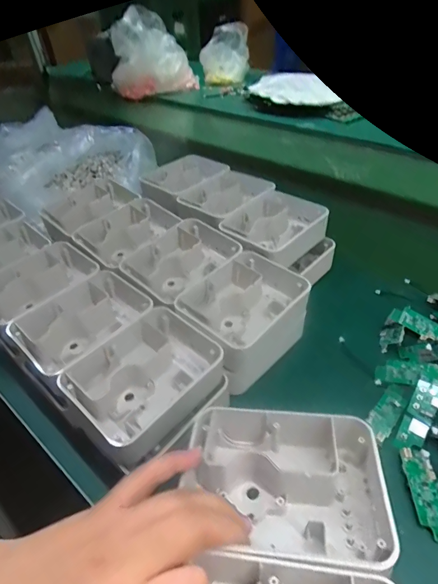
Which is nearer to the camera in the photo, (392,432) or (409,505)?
(409,505)

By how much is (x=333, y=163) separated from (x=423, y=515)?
643 mm

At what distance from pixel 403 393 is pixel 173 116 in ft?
3.509

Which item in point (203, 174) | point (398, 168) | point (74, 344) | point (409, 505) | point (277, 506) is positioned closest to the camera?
point (277, 506)

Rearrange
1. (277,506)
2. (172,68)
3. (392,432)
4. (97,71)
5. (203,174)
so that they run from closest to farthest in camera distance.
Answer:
(277,506) → (392,432) → (203,174) → (172,68) → (97,71)

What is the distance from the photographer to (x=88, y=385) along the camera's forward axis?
36.8 centimetres

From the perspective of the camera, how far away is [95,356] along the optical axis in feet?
1.174

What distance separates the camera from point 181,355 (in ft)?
1.280

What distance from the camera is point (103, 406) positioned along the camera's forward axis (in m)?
0.345

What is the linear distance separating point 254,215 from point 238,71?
0.924 m

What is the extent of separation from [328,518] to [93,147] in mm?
712

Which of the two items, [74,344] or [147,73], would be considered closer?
[74,344]

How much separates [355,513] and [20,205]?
0.595 meters

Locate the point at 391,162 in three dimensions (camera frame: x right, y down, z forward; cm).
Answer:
(36.6, -27.4, 80.2)

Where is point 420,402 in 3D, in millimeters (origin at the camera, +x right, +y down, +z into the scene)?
(193, 106, 362)

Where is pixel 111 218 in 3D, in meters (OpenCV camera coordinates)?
(-0.147, -0.100, 0.516)

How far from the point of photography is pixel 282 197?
541 millimetres

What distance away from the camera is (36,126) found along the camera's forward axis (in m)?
0.742

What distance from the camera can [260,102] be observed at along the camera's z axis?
1036 mm

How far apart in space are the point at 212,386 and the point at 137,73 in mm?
1130

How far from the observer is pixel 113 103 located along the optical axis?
1161mm

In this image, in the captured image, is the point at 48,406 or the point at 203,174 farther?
the point at 48,406

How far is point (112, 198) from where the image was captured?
589mm
